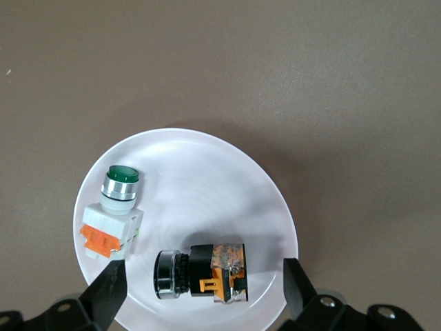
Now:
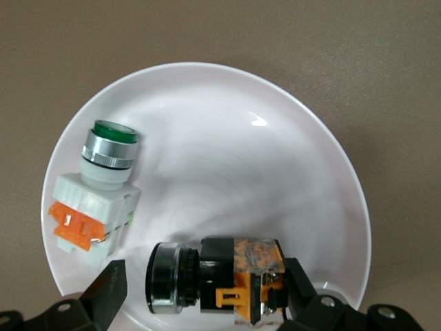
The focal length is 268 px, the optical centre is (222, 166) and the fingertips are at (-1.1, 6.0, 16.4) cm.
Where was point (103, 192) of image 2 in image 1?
[117, 216]
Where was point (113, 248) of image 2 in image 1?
[126, 254]
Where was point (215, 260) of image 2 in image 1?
[200, 261]
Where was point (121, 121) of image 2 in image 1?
[127, 163]
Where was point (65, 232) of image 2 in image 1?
[92, 245]
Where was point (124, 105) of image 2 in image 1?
[129, 153]
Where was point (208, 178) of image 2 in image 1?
[192, 203]
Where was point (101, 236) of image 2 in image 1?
[118, 247]
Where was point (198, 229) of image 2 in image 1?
[186, 238]
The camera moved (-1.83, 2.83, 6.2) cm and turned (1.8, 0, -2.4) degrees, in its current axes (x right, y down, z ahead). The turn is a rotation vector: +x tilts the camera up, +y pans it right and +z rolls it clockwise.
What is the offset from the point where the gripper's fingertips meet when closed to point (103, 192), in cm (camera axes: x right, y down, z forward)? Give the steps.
Match in image 1: (117, 216)
Lens distortion: small
Without the rotation = (117, 216) rotated by (-1.8, 0, 2.4) degrees = (114, 220)
Parallax in y = 220 - 192 = 28 px
Pixels from centre = 220 - 166 = 54 px
Depth = (focal length × move down - pixels from centre × move ahead) / parallax = (268 × 2.83 - 54 × 6.2) / 28 = (758.44 - 334.8) / 28 = 423.64 / 28 = 15.1 cm
Right of the camera = (x - centre x) × depth / focal length = (103 - 222) × 15.1 / 268 = -6.7 cm
Down from the camera = (y - centre y) × depth / focal length = (192 - 166) × 15.1 / 268 = 1.5 cm
Offset = (right, down, depth) - fingertips = (-6.7, 1.5, 15.1) - (-1.1, 6.0, 16.4) = (-5.6, -4.5, -1.3) cm
Between the fingers? no
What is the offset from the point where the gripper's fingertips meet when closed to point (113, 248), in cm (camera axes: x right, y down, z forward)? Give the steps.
Match in image 1: (126, 254)
Lens distortion: small
Without the rotation = (126, 254) rotated by (-1.8, 0, 2.4) degrees = (121, 259)
Parallax in y = 259 - 248 = 11 px
Pixels from centre = 259 - 166 = 93 px
Depth = (focal length × move down - pixels from centre × move ahead) / parallax = (268 × 2.83 - 93 × 6.2) / 11 = (758.44 - 576.6) / 11 = 181.84 / 11 = 16.5 cm
Right of the camera = (x - centre x) × depth / focal length = (113 - 222) × 16.5 / 268 = -6.7 cm
Down from the camera = (y - centre y) × depth / focal length = (248 - 166) × 16.5 / 268 = 5.0 cm
Offset = (right, down, depth) - fingertips = (-6.7, 5.0, 16.5) - (-1.1, 6.0, 16.4) = (-5.6, -1.0, 0.1) cm
Between the fingers? no
